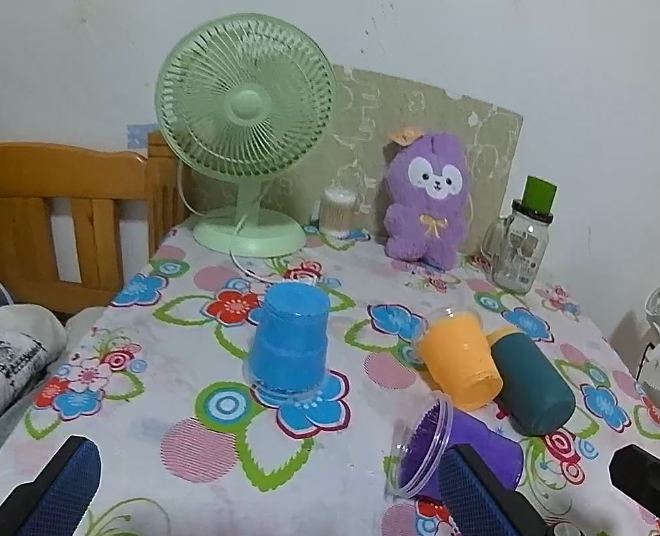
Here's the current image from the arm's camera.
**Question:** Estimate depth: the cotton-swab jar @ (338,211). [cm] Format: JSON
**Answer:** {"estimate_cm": 67.3}

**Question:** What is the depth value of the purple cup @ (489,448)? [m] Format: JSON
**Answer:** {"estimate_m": 0.238}

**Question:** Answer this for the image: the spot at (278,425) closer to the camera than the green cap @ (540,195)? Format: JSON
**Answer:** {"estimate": true}

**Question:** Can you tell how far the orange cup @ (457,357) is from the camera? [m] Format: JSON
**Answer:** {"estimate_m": 0.348}

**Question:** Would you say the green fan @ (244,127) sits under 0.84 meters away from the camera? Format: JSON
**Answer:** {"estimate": true}

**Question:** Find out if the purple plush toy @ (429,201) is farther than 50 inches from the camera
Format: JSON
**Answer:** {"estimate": false}

